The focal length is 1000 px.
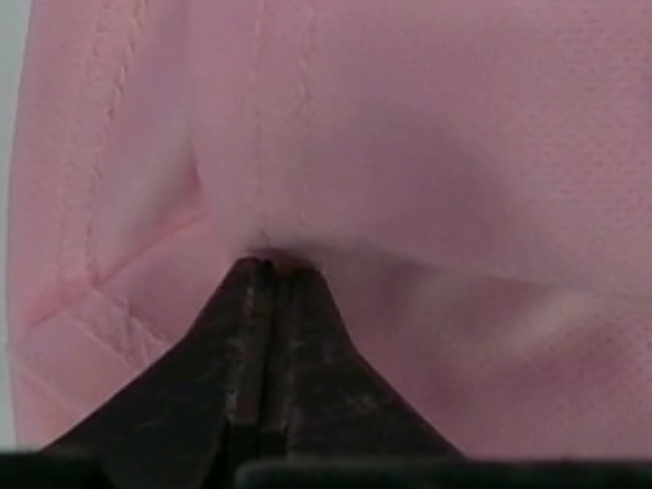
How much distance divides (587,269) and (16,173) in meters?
0.088

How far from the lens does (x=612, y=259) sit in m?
0.124

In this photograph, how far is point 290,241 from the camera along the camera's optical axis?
0.444 ft

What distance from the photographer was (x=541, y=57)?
11.8cm

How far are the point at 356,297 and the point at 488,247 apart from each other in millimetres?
21

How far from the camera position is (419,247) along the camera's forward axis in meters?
0.132

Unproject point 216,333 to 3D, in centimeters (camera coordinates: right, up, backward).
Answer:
(-1.2, -1.0, -11.1)

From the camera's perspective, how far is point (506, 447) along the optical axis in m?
0.143

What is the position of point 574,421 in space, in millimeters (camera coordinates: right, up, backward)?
(34, -24, -138)

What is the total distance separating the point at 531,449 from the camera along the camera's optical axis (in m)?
0.141

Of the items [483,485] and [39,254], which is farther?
[39,254]

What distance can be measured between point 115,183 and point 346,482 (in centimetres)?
12.1

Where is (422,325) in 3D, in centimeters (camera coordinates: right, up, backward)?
(1.3, -1.1, -14.0)

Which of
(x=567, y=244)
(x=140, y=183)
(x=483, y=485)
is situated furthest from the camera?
(x=140, y=183)

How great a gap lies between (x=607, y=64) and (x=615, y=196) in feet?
0.053

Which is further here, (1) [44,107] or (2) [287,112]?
(1) [44,107]

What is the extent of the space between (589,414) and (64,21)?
93 mm

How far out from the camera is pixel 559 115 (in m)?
0.120

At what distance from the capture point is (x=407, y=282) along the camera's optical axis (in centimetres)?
13.8

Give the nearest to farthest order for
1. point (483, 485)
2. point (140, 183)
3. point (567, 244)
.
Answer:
point (483, 485), point (567, 244), point (140, 183)

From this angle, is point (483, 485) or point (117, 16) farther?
point (117, 16)

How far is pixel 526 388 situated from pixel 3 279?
3.36 inches

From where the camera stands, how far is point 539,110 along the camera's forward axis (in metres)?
0.120
